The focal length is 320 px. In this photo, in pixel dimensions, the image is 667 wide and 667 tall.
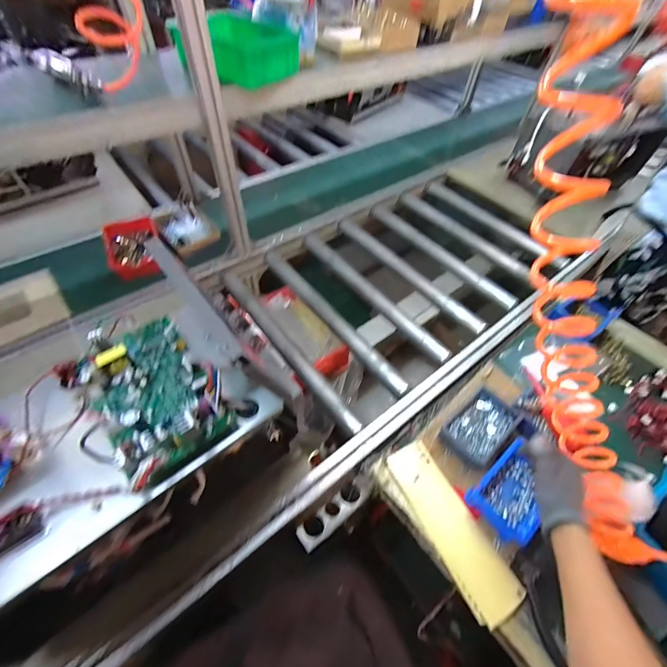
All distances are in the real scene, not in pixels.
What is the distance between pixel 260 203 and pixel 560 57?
1347 millimetres

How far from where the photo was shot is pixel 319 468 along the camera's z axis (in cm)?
61.7

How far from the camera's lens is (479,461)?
0.572 metres

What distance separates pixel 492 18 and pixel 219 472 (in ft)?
5.048

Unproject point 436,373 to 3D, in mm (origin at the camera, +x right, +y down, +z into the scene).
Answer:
(239, 94, 748)

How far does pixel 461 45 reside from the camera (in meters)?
1.060

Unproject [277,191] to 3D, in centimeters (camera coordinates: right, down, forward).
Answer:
(-19.9, -50.1, 113.6)

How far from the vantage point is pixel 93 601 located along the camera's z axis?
45.6 centimetres

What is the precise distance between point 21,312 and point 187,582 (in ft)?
2.595

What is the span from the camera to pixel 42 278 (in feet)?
2.891

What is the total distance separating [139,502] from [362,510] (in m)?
0.725

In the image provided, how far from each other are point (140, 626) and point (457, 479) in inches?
21.97

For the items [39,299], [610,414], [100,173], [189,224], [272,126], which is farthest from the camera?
[272,126]

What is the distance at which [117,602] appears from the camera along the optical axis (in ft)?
1.551

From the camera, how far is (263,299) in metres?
1.114

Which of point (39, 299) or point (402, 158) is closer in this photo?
point (39, 299)

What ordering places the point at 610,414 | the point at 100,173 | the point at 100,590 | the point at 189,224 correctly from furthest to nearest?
1. the point at 100,173
2. the point at 189,224
3. the point at 610,414
4. the point at 100,590

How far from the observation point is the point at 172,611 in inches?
19.28

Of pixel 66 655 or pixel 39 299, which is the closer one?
pixel 66 655

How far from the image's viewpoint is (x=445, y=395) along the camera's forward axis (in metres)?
0.702

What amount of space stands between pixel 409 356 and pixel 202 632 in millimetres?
1223

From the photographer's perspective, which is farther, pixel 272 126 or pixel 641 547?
pixel 272 126

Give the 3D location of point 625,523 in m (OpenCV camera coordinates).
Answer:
(0.427, 0.278, 0.470)
